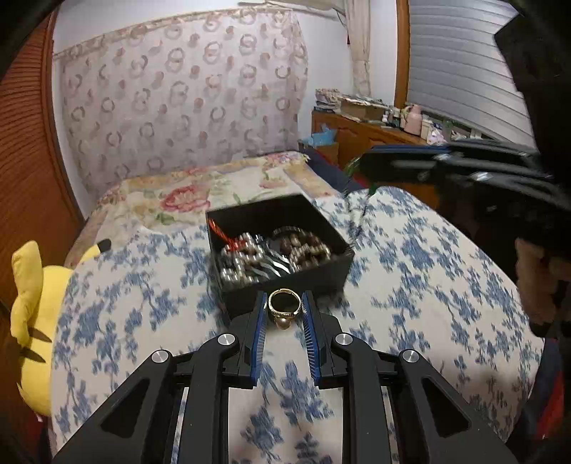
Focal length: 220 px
camera-to-spot at [382, 110] distance: 1.46 meters
depth of the spot at [217, 84]: 1.48 meters
depth of the spot at [398, 75]: 1.32 meters
depth reading for the spot at [186, 185]: 1.09 meters
d(the spot at [382, 110], the spot at [398, 75]): 0.44 meters
the spot at [187, 294] depth: 0.23 meters
depth to the spot at [286, 119]: 1.93 meters
the spot at [163, 301] distance to camera: 0.22 meters
